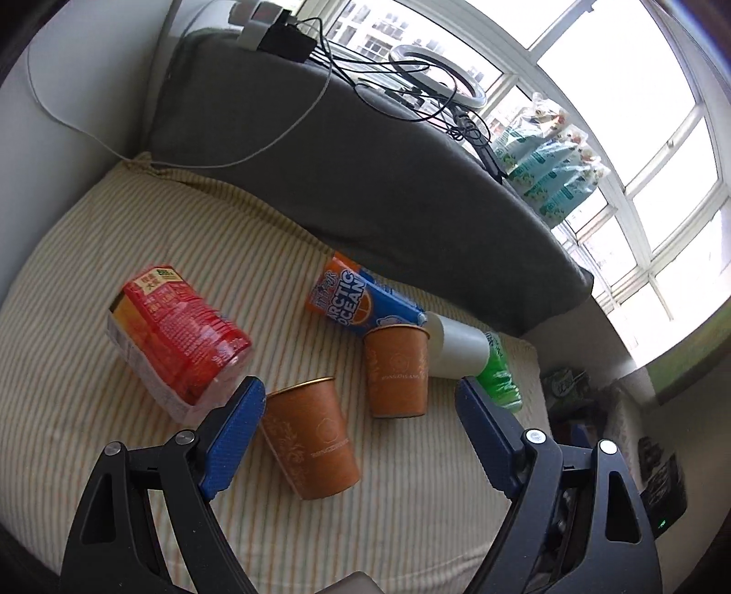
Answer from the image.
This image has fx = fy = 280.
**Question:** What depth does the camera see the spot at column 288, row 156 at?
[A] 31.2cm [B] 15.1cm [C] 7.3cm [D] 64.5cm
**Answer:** A

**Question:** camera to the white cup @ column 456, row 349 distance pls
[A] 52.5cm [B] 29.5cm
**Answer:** B

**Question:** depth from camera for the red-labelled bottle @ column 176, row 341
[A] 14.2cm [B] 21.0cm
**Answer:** A

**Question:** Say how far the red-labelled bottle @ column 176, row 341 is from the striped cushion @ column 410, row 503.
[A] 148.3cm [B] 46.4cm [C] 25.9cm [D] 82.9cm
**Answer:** C

